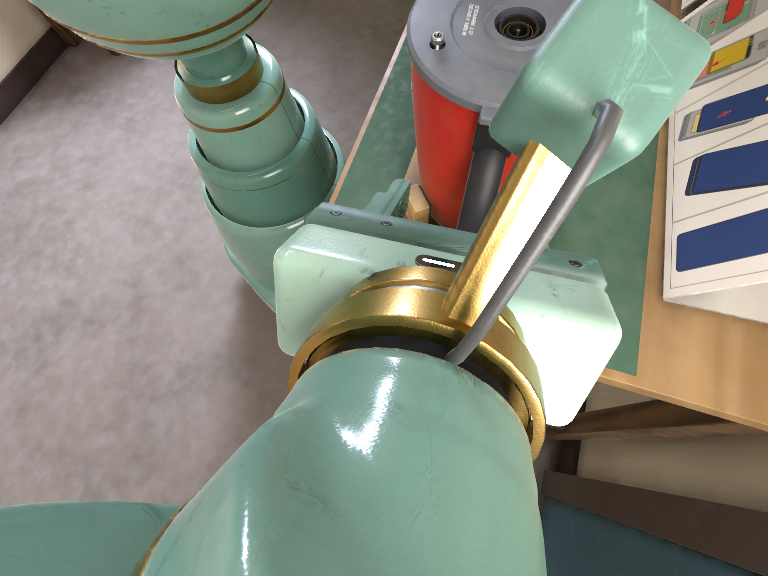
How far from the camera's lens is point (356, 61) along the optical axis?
1694 mm

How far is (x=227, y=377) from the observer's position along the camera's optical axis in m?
1.212

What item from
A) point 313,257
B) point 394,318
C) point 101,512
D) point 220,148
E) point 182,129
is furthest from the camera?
point 182,129

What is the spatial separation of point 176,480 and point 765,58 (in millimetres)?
1447

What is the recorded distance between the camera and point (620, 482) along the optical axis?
780mm

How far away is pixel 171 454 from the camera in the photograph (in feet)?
3.732

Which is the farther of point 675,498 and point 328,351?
point 675,498

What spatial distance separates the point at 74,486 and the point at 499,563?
4.900 feet

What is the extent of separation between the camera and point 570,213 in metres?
0.451

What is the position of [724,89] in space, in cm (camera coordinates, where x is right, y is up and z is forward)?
(38.2, 22.2, 43.8)

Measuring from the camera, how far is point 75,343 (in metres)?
1.282

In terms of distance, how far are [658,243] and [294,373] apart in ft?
1.539

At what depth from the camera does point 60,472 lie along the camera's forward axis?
113.6 cm

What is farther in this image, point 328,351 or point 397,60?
point 397,60

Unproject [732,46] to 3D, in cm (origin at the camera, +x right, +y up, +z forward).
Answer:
(40.2, 27.9, 45.1)

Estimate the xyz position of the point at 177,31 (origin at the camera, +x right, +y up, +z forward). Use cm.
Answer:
(-21.2, 26.3, 40.1)

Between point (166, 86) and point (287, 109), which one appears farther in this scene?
point (166, 86)

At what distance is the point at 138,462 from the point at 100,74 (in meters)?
1.685

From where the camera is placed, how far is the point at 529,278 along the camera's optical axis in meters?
0.128

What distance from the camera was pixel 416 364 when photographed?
8.0 centimetres

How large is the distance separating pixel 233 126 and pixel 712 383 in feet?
2.259

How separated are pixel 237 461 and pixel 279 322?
94mm

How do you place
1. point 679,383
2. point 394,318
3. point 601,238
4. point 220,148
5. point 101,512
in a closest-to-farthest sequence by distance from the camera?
1. point 101,512
2. point 394,318
3. point 679,383
4. point 601,238
5. point 220,148
